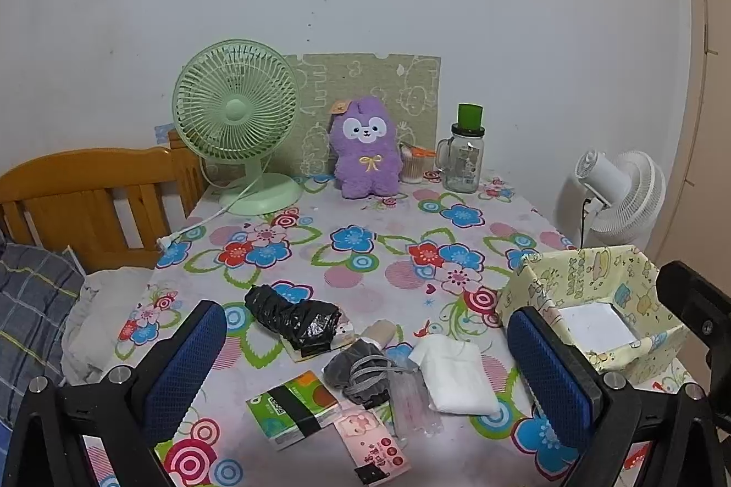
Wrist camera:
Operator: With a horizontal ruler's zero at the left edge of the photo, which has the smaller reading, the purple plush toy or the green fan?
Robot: the green fan
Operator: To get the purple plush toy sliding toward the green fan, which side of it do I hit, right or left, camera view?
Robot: right
